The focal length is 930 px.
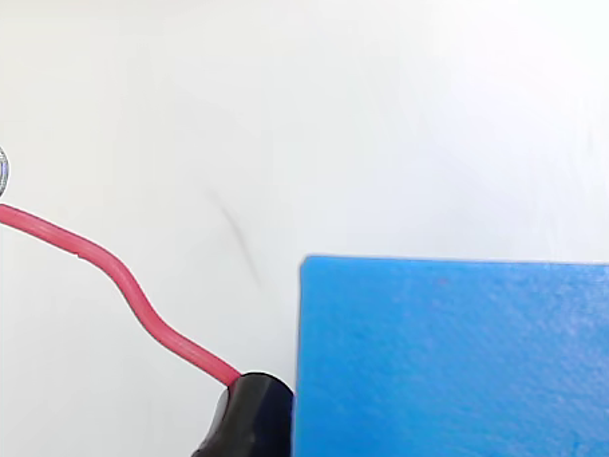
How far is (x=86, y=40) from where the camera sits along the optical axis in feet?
0.60

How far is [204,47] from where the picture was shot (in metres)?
0.18

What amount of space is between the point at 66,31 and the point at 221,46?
0.113 feet

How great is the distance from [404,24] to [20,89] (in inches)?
3.17

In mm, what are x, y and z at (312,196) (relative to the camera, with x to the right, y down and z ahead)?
(2, -6, 174)

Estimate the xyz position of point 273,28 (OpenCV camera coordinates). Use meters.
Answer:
(-0.006, -0.039, 0.180)

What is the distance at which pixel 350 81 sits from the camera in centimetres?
17.7

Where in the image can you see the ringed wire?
(115, 267)

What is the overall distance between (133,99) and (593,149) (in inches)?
3.58

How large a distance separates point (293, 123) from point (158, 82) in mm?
29

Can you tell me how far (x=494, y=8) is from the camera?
0.582 feet

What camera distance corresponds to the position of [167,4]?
0.18 m

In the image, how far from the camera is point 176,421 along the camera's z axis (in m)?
0.17

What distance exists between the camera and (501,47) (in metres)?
0.18

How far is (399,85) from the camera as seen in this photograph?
0.18 metres
